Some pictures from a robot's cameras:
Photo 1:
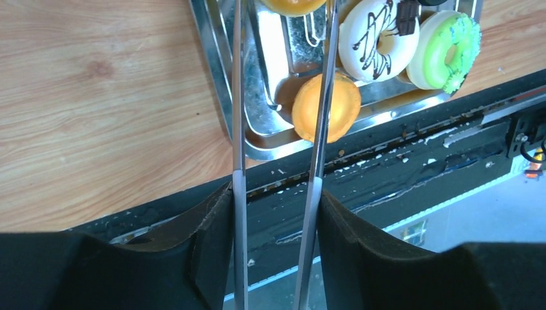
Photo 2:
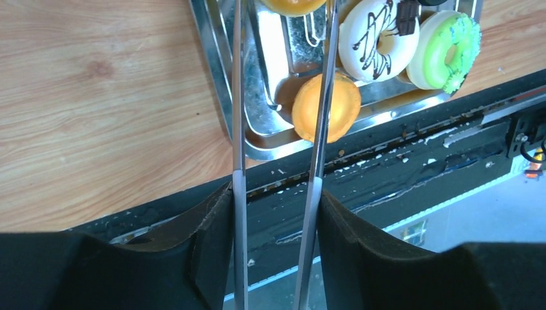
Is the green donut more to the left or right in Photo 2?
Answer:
right
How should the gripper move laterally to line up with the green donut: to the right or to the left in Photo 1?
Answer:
right
